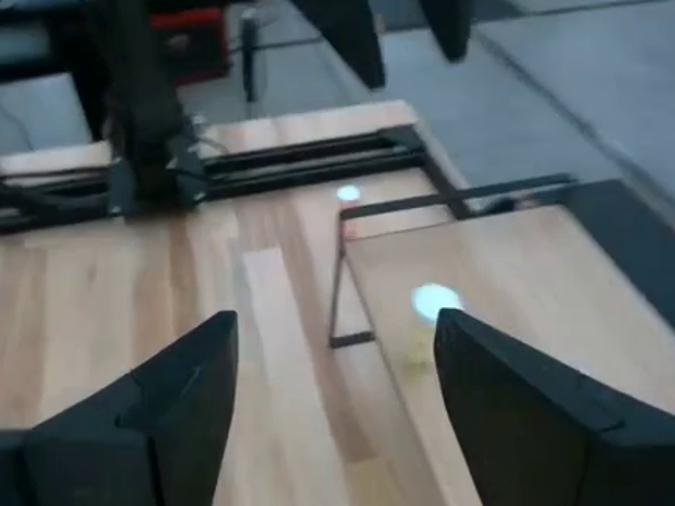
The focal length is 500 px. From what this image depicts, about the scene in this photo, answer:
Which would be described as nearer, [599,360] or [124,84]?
[599,360]

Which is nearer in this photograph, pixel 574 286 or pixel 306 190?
pixel 574 286

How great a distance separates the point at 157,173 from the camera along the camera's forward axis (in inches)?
24.13

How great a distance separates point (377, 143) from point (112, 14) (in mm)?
394

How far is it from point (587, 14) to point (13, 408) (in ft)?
12.757

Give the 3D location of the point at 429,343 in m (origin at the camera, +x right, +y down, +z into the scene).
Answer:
(0.061, 0.061, 0.348)

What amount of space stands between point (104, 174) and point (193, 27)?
6.072 feet

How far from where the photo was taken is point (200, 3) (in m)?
0.898

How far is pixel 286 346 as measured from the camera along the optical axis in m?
0.513

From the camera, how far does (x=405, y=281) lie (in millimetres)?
387

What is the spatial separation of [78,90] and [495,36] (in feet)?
9.413

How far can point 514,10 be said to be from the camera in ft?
11.207

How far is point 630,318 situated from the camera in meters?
0.371

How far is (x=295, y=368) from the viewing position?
0.497m

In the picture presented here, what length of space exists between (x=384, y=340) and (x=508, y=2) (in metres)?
3.785

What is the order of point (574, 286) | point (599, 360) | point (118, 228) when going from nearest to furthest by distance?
point (599, 360)
point (574, 286)
point (118, 228)

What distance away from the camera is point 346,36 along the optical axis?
0.731ft

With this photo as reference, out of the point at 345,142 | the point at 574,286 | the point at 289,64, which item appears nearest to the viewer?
the point at 574,286

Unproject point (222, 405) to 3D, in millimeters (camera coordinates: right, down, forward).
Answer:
(-21, 27, 88)

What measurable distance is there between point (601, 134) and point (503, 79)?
1.992 ft

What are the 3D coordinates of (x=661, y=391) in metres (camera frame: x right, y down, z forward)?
(0.202, 0.087, 0.333)

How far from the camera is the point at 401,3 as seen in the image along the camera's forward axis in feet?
11.173
